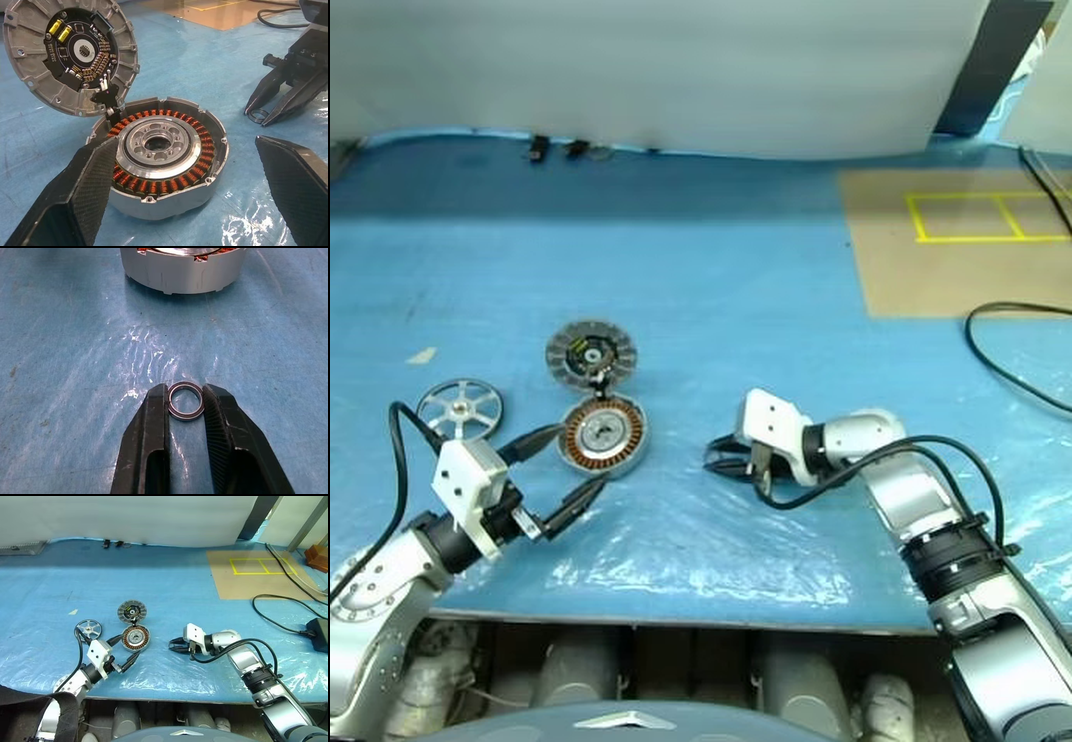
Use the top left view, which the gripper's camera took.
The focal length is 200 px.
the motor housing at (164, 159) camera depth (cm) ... 13.2
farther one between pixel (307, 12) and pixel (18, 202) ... pixel (307, 12)
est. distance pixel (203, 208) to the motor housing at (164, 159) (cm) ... 4.5
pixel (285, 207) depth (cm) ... 7.8
